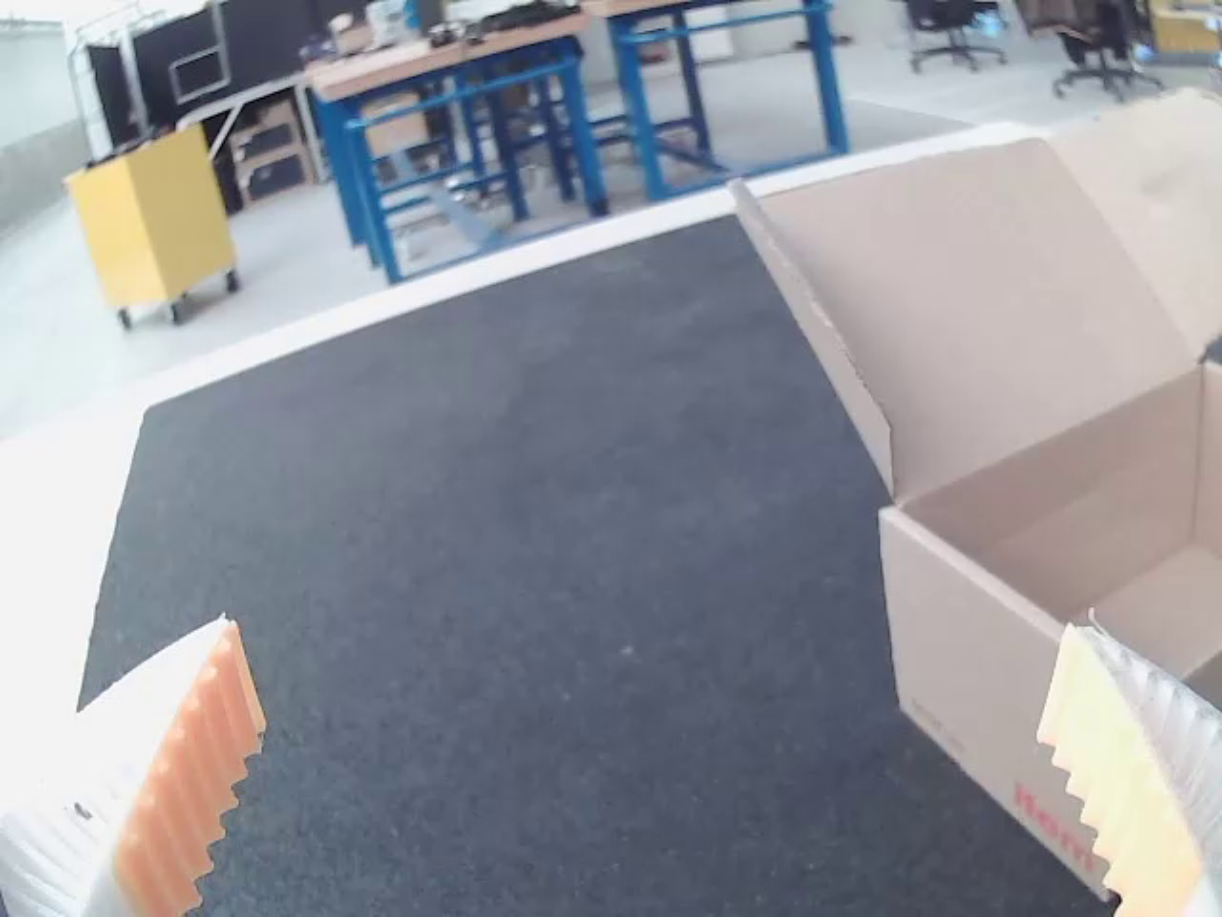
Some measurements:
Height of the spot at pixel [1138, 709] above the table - 19 centimeters
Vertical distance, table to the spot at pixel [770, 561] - 0 centimeters
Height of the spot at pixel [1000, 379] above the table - 11 centimeters
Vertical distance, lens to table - 27 centimeters
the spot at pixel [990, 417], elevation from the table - 10 centimeters
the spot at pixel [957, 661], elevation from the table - 5 centimeters
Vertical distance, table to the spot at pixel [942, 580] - 8 centimeters
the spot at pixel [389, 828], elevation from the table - 0 centimeters
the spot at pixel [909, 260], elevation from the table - 14 centimeters
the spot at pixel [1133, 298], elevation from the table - 11 centimeters
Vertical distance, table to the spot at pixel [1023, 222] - 14 centimeters
